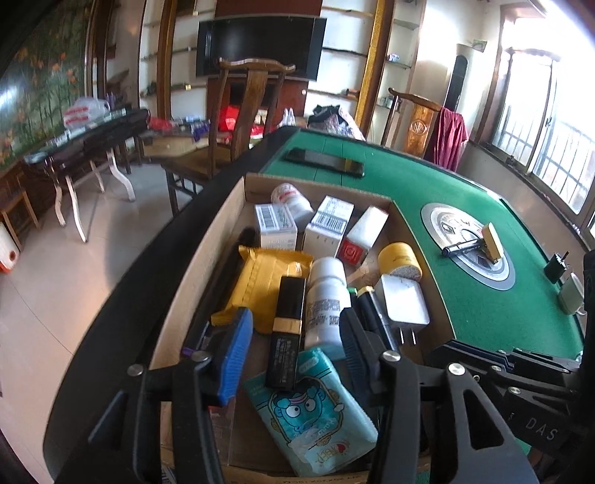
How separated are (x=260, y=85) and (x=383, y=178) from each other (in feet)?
2.189

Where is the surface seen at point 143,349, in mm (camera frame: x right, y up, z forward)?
(-113, -73, 131)

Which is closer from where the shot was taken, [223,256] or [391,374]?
[391,374]

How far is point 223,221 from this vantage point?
21.5cm

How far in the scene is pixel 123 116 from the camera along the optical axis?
37.54 inches

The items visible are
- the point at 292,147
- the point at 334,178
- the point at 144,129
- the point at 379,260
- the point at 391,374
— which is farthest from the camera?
the point at 144,129

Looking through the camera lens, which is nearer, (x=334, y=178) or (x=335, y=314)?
(x=335, y=314)

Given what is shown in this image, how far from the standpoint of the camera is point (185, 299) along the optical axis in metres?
0.144

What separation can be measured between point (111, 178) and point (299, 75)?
7.013 ft

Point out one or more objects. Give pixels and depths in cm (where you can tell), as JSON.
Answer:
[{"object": "yellow packet", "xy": [268, 283], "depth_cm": 15.8}, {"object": "green table", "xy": [428, 186], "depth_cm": 45.5}, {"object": "white charger", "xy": [404, 302], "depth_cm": 16.9}, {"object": "white bottle", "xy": [325, 298], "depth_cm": 15.1}, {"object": "teal cartoon pouch", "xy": [316, 413], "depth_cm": 10.2}, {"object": "black adapter", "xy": [556, 266]}]

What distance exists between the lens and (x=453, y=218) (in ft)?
1.177

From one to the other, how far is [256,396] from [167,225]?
210 mm

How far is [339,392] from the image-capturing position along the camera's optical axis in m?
0.107

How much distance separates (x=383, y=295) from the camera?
173mm

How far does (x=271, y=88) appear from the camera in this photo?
1.791m

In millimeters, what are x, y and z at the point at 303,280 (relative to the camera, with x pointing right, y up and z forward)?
(5, -18, 144)

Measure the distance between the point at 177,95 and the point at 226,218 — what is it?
8.948 feet

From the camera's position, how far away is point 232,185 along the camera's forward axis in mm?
315
